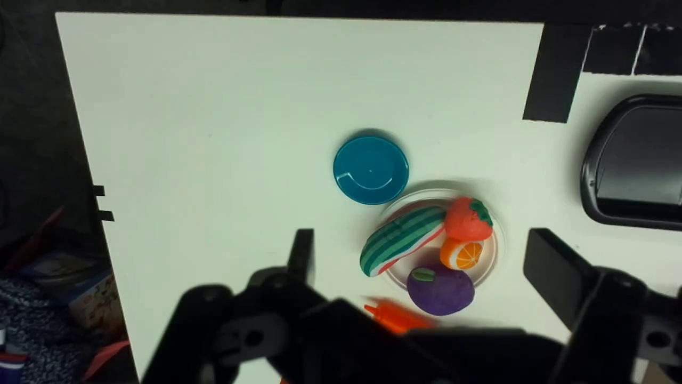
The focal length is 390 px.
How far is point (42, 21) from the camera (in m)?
1.31
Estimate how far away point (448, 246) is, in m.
0.50
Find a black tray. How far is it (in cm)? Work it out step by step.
Location: (639, 159)
Edges: (630, 97), (630, 226)
Apparent span = 226 - 97 = 129 px
True span ~ 15.3 cm
Distance = focal length * true span / apparent span = 390 * 15.3 / 129 = 46.3 cm
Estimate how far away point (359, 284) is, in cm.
60.1
